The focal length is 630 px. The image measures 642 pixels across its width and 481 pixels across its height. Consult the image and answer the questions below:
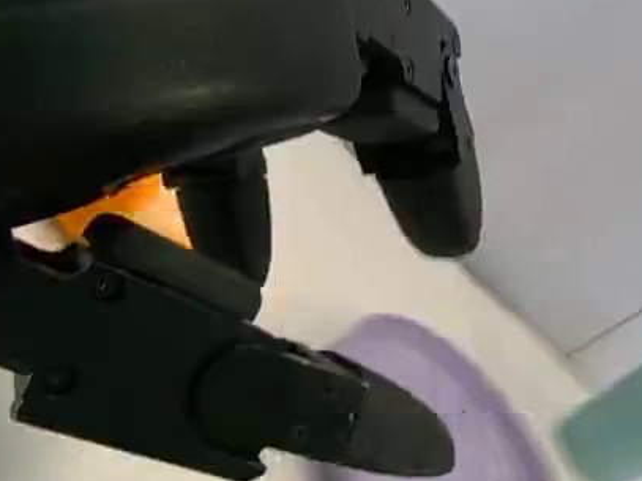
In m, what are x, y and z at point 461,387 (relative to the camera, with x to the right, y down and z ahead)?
(0.096, 0.101, 0.418)

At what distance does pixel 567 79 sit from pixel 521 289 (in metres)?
0.221

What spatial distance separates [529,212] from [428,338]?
9.62 inches

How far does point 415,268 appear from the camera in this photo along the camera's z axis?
1.806ft

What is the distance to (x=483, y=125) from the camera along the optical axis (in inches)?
22.65

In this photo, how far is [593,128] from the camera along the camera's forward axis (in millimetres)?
543

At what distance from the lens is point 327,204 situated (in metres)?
0.509

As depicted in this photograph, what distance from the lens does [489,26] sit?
537mm

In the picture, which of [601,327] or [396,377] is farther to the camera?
[601,327]

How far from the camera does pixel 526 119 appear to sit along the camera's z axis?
22.05 inches

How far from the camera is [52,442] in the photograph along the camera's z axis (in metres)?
0.224

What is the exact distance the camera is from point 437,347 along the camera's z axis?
41.6cm

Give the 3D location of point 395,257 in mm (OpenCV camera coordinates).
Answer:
(64, 15, 535)

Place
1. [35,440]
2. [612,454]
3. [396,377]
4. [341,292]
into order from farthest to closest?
[612,454], [341,292], [396,377], [35,440]

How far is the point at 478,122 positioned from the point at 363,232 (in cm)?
16.2

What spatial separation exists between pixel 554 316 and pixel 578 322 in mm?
25

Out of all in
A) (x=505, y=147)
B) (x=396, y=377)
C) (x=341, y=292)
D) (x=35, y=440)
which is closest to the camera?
(x=35, y=440)

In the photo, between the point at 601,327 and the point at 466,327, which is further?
the point at 601,327

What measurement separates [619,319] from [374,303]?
0.314 meters

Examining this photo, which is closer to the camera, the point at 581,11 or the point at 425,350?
the point at 425,350

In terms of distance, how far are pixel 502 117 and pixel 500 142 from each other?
0.024 meters

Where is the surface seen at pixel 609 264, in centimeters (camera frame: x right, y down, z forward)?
(28.6, 2.3, 59.4)

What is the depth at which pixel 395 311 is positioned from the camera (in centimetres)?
47.3
